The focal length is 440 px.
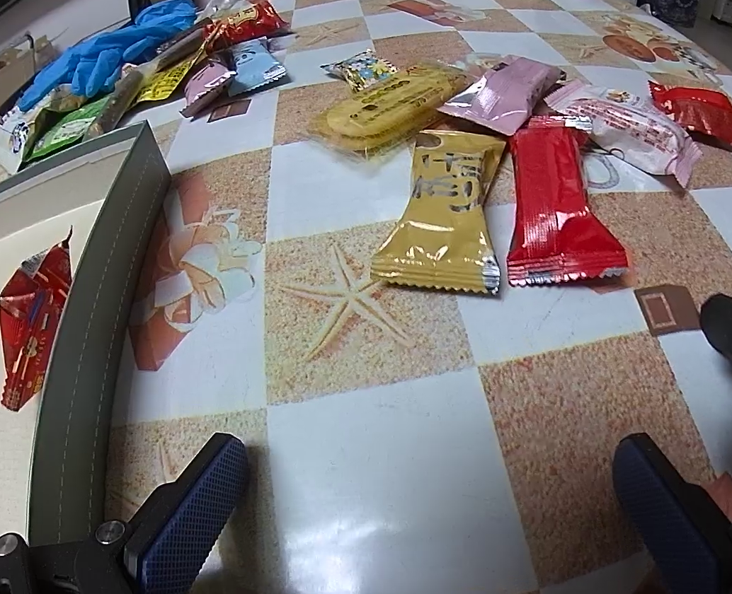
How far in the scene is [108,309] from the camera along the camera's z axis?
0.134 meters

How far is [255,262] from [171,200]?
0.223 ft

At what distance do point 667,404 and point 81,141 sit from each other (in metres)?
0.356

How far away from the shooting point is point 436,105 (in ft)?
0.615

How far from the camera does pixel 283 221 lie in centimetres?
16.7

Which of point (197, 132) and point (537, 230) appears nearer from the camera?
point (537, 230)

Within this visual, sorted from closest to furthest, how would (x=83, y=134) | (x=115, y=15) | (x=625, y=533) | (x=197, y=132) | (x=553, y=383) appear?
(x=625, y=533)
(x=553, y=383)
(x=197, y=132)
(x=83, y=134)
(x=115, y=15)

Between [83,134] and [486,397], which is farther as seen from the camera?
[83,134]

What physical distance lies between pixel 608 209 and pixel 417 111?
9.4cm

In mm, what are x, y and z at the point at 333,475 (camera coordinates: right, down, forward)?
(-10, 47, 109)

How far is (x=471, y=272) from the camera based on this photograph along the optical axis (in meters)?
0.131

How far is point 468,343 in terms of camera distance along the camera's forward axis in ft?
0.416

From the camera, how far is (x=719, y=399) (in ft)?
0.333

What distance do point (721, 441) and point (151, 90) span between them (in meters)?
0.370

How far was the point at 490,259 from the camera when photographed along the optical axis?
0.430 feet

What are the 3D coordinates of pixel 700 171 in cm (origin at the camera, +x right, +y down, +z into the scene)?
(16.5, -6.7, 16.5)

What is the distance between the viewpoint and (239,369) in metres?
0.131

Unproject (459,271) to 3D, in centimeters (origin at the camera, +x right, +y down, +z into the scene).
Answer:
(2.8, -0.8, 13.2)

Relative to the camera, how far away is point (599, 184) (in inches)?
6.38

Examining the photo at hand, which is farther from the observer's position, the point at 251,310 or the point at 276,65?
the point at 276,65

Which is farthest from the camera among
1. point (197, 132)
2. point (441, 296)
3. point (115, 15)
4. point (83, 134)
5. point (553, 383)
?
point (115, 15)

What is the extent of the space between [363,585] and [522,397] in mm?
67

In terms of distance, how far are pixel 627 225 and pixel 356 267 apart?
106mm
